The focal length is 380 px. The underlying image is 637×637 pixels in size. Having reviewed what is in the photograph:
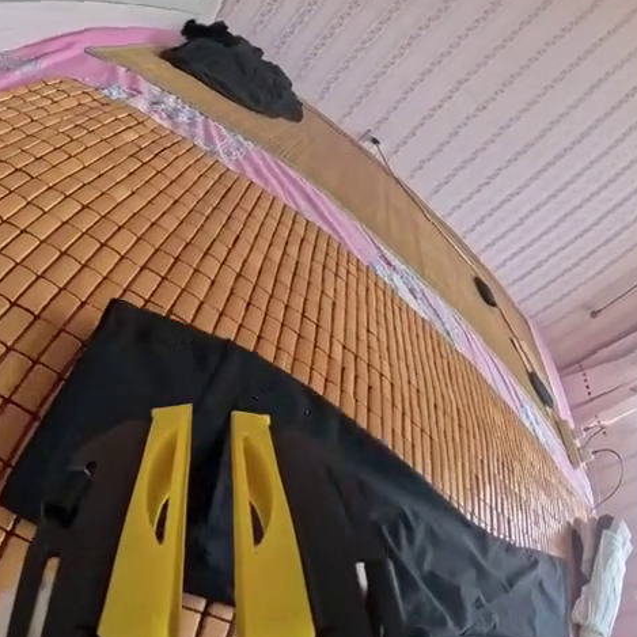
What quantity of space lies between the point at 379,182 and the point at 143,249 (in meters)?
1.19

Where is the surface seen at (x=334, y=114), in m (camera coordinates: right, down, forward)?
(0.115, -0.942, 1.696)

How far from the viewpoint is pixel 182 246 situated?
0.46m

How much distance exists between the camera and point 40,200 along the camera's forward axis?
0.35 meters

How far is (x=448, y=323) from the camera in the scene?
98.1 centimetres

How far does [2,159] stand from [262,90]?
40.03 inches

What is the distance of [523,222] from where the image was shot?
190.4 centimetres

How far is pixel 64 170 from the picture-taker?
40.1 centimetres

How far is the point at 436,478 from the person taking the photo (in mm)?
544

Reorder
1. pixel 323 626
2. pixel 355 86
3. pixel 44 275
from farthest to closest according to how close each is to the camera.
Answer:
pixel 355 86 > pixel 44 275 > pixel 323 626

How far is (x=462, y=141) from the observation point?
5.648ft

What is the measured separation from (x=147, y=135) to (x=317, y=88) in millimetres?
1307

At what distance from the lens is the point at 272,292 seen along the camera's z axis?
20.49 inches

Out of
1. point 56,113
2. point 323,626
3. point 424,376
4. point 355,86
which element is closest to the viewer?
point 323,626

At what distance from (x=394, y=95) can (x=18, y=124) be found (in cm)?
161.5

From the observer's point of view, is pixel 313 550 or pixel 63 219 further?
pixel 63 219

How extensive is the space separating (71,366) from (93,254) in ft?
0.47

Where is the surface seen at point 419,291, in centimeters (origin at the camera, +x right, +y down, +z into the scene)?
(25.1, -7.2, 96.2)

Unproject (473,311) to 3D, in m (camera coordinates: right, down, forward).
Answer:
(0.510, -0.038, 1.242)

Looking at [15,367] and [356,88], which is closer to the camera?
[15,367]

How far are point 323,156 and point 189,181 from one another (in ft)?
2.25

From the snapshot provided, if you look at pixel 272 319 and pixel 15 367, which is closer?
pixel 15 367

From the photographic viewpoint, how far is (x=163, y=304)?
0.37 meters
